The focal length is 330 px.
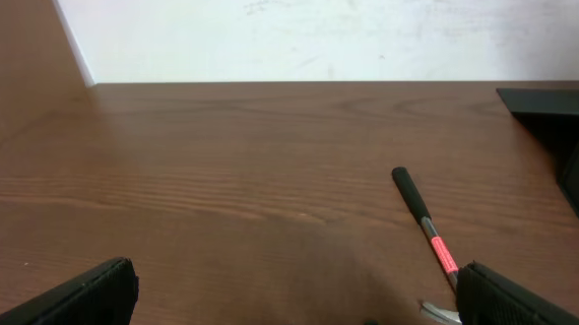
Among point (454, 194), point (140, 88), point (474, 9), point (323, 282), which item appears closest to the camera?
point (323, 282)

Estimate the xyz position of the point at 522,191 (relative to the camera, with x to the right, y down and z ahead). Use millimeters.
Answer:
(243, 30, 335)

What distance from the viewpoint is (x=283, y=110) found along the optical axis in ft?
1.72

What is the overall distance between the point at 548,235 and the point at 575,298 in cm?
6.3

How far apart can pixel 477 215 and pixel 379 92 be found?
0.28 metres

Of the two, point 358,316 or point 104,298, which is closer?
point 104,298

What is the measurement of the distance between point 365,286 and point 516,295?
0.683ft

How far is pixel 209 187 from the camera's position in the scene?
0.39m

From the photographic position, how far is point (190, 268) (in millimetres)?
299

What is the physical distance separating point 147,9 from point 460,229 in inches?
23.58

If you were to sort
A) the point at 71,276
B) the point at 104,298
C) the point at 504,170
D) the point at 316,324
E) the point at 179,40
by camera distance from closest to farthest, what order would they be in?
1. the point at 104,298
2. the point at 316,324
3. the point at 71,276
4. the point at 504,170
5. the point at 179,40

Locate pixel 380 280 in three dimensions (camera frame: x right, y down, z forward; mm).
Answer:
(75, 97, 269)

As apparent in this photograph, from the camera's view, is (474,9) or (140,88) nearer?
(474,9)

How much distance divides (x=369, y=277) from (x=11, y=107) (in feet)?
2.00

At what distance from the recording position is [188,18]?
57.9 cm

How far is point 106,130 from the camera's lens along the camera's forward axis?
0.53 m

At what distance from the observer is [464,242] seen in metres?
0.29

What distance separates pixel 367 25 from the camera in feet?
1.72

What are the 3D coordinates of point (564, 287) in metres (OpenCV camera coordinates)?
(0.214, 0.098, 0.248)

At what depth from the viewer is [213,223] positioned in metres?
0.34

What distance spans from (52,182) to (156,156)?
0.13 m

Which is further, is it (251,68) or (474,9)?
(251,68)

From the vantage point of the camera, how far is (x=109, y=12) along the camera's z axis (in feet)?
1.98
